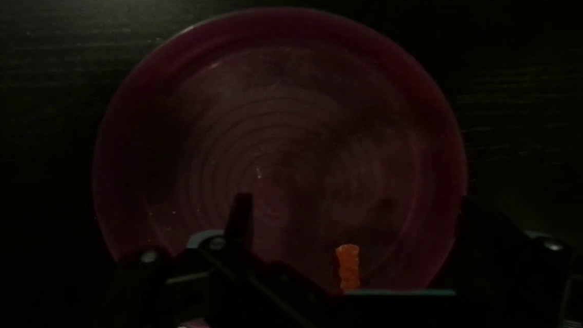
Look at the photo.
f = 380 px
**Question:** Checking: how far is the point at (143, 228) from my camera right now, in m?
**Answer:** 0.212 m

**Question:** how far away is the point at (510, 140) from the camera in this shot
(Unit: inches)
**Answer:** 8.1 in

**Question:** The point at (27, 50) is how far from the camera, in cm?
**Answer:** 18.5 cm

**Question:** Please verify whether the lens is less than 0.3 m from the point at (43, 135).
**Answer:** yes

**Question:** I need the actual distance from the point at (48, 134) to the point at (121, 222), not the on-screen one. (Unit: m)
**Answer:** 0.060 m

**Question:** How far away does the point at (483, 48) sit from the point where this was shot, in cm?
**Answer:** 19.0 cm

